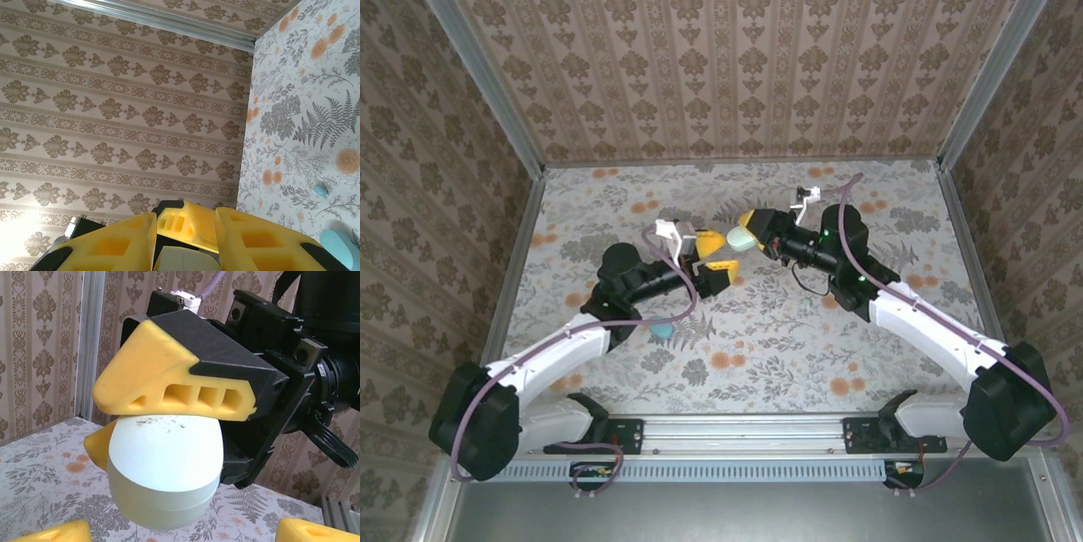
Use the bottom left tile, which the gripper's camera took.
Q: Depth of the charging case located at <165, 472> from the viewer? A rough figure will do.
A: ~85 mm.
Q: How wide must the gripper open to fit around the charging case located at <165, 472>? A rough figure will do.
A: ~37 mm.
